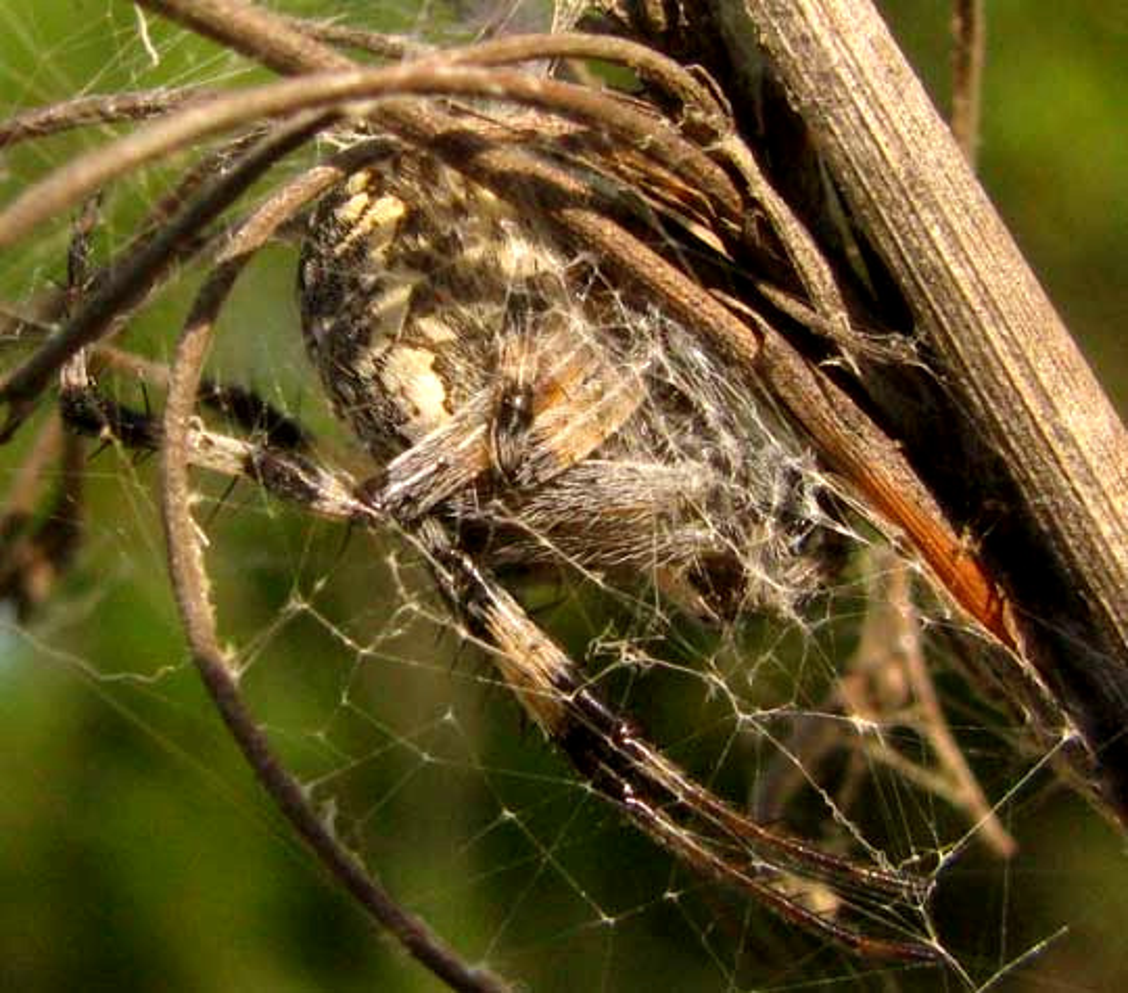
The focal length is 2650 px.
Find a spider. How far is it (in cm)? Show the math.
Location: (544, 475)
Edges: (318, 205), (938, 958)
Size in the image = √((938 - 318)² + (958 - 205)²) = 975 px
True size ≈ 2.7 cm
Depth = focal length × true size / size in the image = 2650 × 2.7 / 975 = 7.3 cm
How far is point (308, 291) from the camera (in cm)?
7.7
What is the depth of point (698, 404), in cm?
7.5
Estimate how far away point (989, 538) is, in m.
0.07
